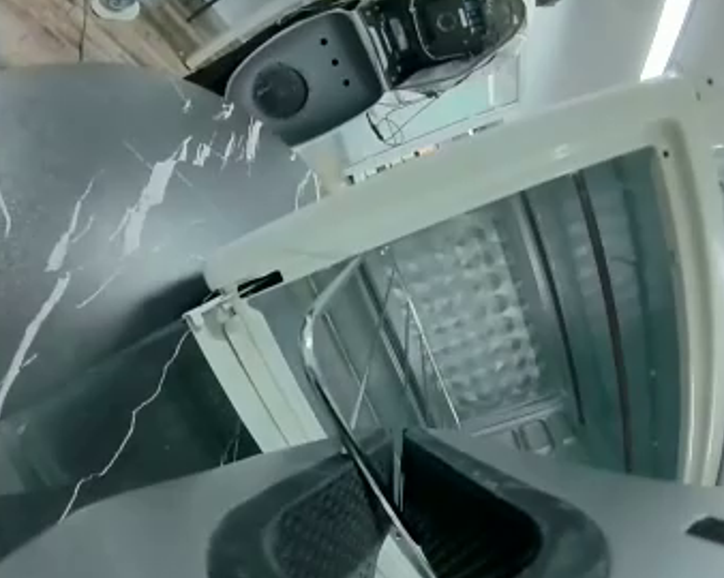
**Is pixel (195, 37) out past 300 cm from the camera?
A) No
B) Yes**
A) No

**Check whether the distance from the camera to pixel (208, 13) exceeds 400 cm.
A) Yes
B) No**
B) No

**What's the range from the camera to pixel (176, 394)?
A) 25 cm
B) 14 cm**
B) 14 cm

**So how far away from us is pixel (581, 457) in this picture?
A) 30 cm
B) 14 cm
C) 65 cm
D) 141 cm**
A) 30 cm

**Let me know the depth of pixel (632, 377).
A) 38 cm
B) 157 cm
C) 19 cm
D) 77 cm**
C) 19 cm

